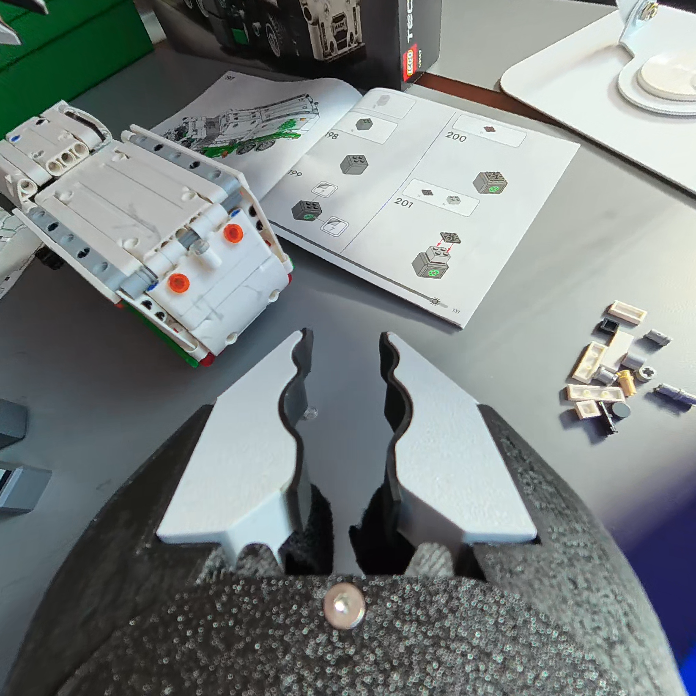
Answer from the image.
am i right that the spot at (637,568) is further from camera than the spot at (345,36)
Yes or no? No
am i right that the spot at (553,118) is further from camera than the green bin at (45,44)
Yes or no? No
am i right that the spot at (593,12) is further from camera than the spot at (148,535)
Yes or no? Yes
